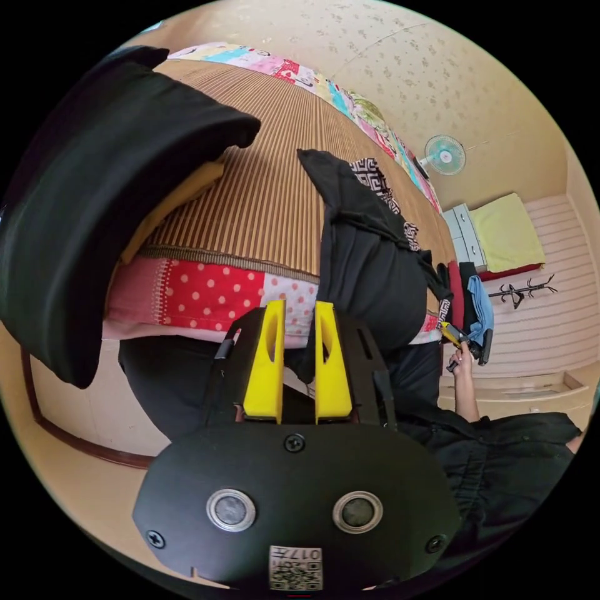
Relative to the camera, is pixel (327,214) nearer than pixel (418,356)?
A) Yes
B) No
=> A
From the camera, how far is pixel (170,315)?
A) 7.9 inches
B) 14.5 inches
=> A
Depth reading at pixel (158,234)?
A) 21.1 inches
B) 12.4 inches
C) 7.3 inches
D) 4.3 inches
=> C
Checking: how far is pixel (436,177) from my camera right now?
A) 161.6 inches
B) 262.8 inches
C) 61.1 inches
D) 99.3 inches
=> C
Is pixel (235,226) nearer to the point the photo was taken from than pixel (191,400)?
A) Yes
B) No
=> B
how far away is pixel (170,315) from pixel (327,214)
A) 8.5 inches
B) 29.0 inches
C) 19.3 inches
D) 12.8 inches
=> D
